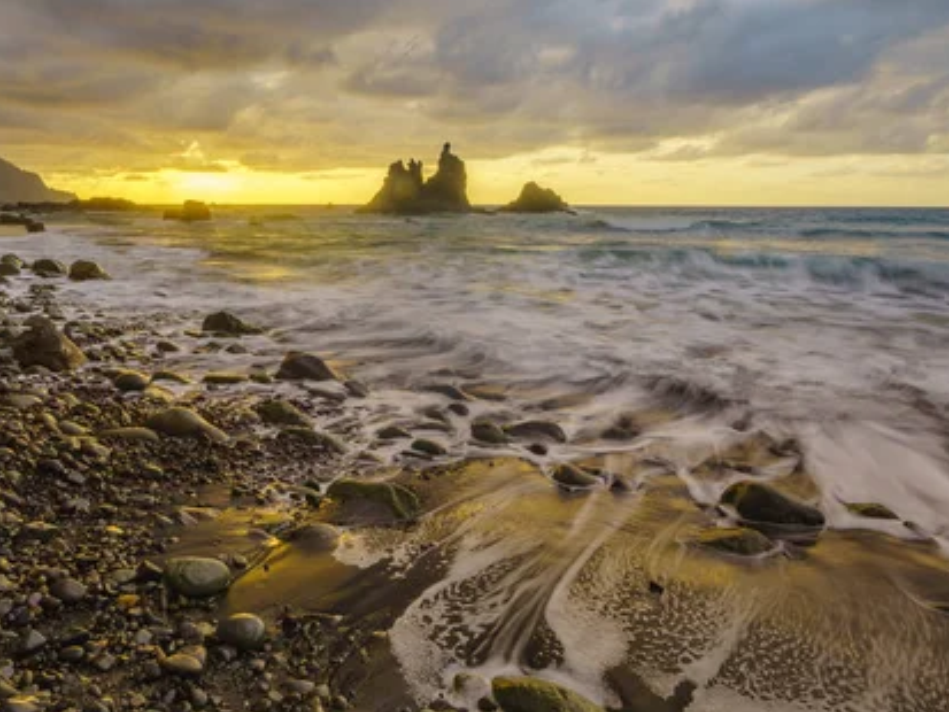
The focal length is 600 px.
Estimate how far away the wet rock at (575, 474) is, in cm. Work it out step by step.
Endpoints: (551, 469), (598, 483)
Physical size ≈ 38.7 cm
Apparent size = √((598 − 551)² + (483 − 469)²) = 49 px
Distance = focal length × physical size / apparent size = 600 × 38.7 / 49 = 473.9 cm
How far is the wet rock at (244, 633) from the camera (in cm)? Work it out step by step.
Endpoints: (216, 631), (267, 631)
Physical size ≈ 22.3 cm
Apparent size = 267 − 216 = 51 px
Distance = focal length × physical size / apparent size = 600 × 22.3 / 51 = 262.4 cm
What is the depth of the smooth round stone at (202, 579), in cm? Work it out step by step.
Endpoints: (163, 577), (234, 577)
Physical size ≈ 34.9 cm
Apparent size = 234 − 163 = 71 px
Distance = focal length × physical size / apparent size = 600 × 34.9 / 71 = 294.9 cm
